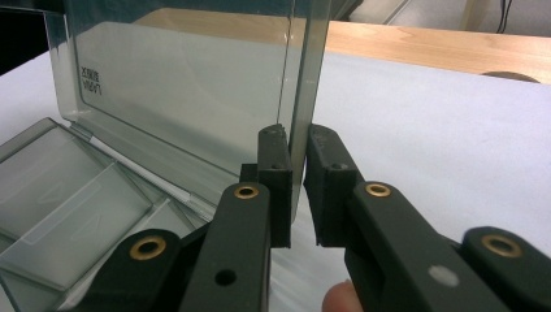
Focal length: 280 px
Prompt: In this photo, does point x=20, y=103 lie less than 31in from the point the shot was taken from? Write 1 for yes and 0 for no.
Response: 1

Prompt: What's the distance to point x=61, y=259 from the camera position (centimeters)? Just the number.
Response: 14.0

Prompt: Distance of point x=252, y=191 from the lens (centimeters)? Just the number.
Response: 7.2

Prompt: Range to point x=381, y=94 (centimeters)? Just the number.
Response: 20.6

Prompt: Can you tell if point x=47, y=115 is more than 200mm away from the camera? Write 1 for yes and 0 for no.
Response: 1

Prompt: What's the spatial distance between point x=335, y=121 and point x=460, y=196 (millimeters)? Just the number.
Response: 87

